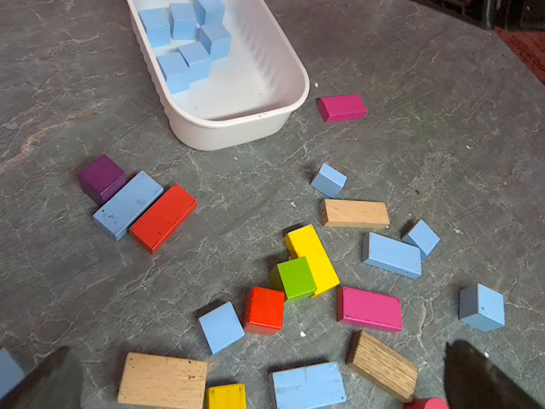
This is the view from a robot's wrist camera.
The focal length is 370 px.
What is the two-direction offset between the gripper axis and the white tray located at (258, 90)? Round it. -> 0.01 m left, 0.06 m down
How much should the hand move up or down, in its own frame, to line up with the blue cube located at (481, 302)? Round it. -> 0.20 m down
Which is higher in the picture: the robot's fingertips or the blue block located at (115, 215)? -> The blue block located at (115, 215)
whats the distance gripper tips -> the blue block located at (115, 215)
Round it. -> Approximately 0.27 m
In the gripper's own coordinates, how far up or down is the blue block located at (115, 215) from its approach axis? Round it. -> 0.11 m down
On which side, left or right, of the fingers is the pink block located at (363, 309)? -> Right
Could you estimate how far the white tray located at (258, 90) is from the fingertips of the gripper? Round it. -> Approximately 0.40 m
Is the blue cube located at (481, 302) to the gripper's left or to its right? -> Right
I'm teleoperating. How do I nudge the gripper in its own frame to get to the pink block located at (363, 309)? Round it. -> 0.10 m right, 0.19 m down, 0.19 m forward
